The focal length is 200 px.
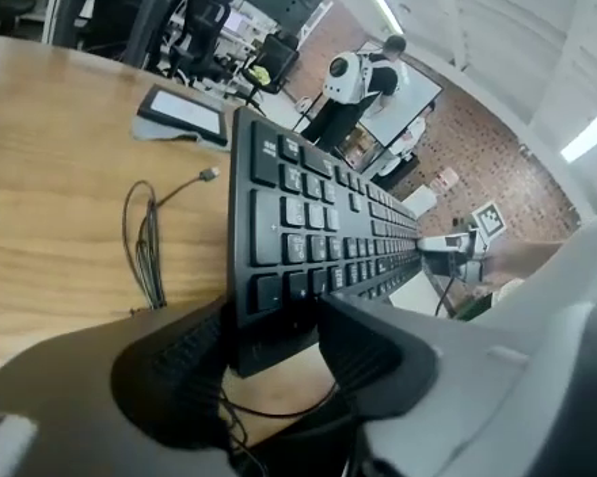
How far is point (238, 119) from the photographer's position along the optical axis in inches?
3.44

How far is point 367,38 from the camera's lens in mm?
2944

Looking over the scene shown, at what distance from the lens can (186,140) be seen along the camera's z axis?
264 mm

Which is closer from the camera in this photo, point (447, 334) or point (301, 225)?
point (447, 334)

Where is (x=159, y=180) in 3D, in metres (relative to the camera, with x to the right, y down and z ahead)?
(-0.164, -0.063, 0.203)

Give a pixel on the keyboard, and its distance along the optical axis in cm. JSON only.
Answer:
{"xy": [314, 231], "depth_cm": 11.3}

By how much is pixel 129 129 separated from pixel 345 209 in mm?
296

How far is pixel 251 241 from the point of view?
8.9 cm

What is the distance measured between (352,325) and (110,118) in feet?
1.157

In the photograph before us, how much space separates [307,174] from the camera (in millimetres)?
110

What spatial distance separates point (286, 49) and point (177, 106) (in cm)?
281.3

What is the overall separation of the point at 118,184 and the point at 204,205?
0.100 meters

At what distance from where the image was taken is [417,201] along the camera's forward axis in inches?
111.60

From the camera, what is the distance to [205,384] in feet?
0.246

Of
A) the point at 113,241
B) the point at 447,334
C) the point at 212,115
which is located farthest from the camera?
the point at 212,115

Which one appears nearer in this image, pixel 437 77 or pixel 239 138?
pixel 239 138

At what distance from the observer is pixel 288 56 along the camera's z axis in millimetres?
2054

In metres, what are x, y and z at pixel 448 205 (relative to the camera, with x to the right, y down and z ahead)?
(2.311, -0.429, 2.790)
